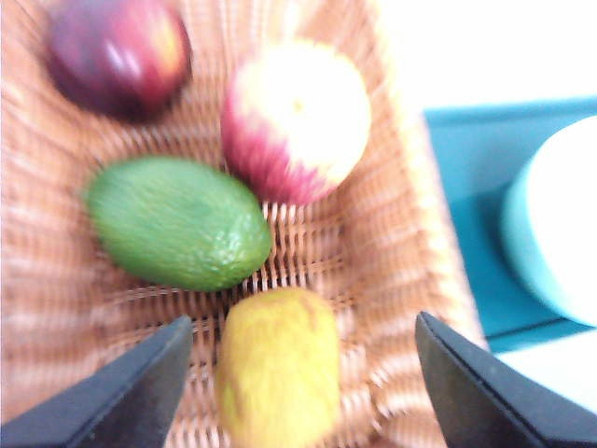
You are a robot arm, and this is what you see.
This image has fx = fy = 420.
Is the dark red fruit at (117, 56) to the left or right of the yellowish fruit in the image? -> left
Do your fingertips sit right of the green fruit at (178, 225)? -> yes
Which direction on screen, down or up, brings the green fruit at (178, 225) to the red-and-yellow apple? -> up
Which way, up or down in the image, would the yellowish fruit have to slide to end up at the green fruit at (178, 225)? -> up
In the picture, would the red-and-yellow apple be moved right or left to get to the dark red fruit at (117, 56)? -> left
